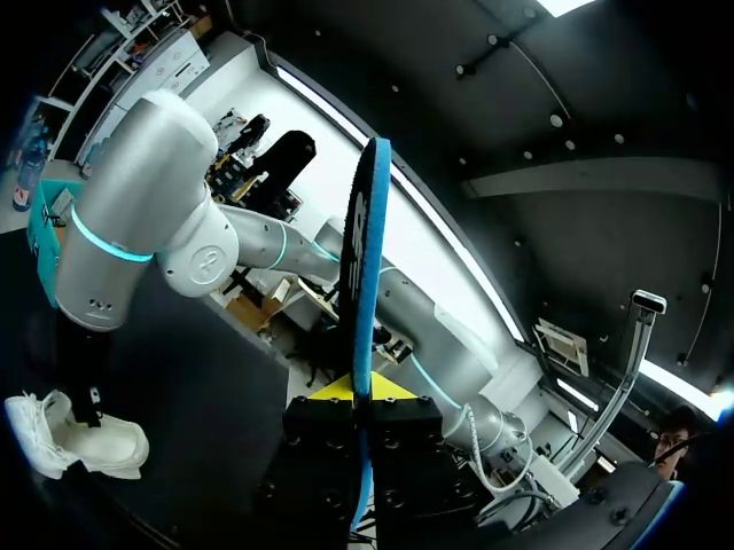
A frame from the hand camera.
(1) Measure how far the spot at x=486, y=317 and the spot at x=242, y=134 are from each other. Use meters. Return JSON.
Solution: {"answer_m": 4.65}
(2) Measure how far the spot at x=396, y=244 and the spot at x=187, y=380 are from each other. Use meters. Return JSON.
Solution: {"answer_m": 3.17}
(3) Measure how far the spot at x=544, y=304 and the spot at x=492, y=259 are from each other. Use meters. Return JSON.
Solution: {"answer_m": 1.56}
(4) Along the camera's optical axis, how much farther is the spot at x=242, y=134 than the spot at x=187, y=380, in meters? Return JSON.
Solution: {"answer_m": 1.53}
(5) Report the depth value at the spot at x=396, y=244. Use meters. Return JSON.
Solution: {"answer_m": 3.40}
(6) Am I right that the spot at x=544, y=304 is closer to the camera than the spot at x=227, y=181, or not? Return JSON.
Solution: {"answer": false}
